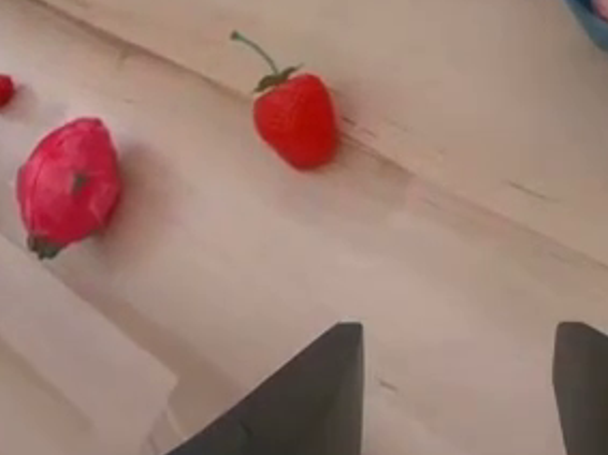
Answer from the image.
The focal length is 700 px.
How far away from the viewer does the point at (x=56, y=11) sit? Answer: Roughly 48.3 cm.
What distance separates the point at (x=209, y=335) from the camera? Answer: Roughly 34.8 cm.
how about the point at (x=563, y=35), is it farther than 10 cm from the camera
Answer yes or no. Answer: Yes.
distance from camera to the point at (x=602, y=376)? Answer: Roughly 8.2 cm.
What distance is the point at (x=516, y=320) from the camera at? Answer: Roughly 27.2 cm.
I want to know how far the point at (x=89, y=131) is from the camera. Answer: Roughly 38.7 cm.
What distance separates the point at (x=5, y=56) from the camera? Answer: Roughly 49.7 cm.
